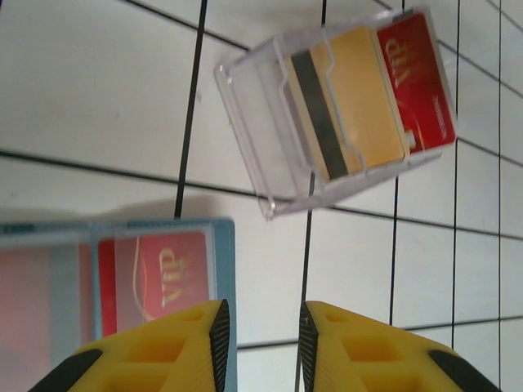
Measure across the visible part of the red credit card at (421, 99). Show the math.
Actual size ≈ 8.4 cm
Edges: (400, 21), (434, 147)
Size in pixels = √((434 − 400)² + (147 − 21)²) = 131 px
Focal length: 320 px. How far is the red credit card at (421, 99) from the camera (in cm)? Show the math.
Depth = focal length × actual size / size in pixels = 320 × 8.4 / 131 = 20.5 cm
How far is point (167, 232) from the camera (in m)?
0.17
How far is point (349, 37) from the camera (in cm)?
19.8
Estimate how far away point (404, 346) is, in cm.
6.4
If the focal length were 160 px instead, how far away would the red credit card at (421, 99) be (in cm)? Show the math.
Depth = focal length × actual size / size in pixels = 160 × 8.4 / 131 = 10.3 cm
